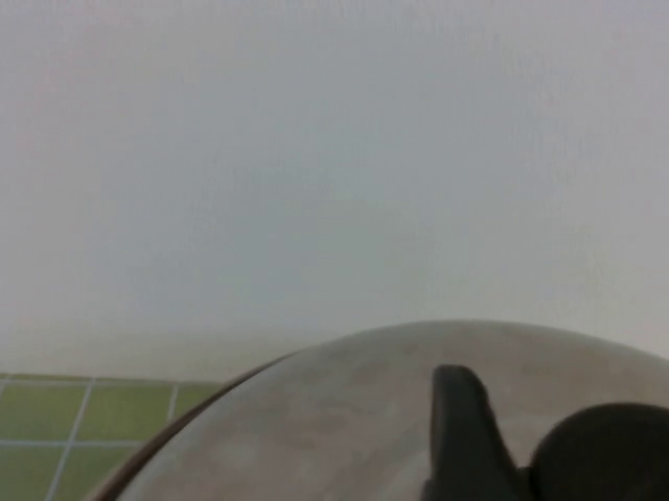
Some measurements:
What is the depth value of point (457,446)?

8.3 centimeters.

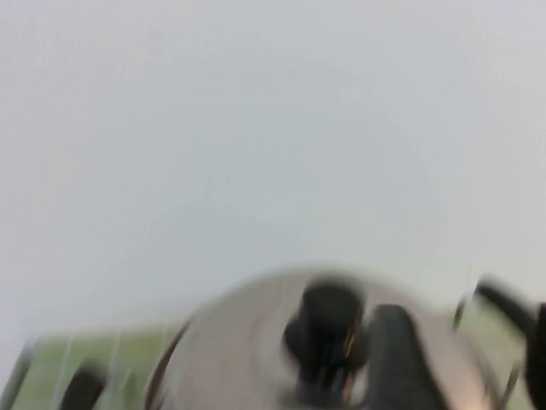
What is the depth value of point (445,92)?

45.5 centimeters.

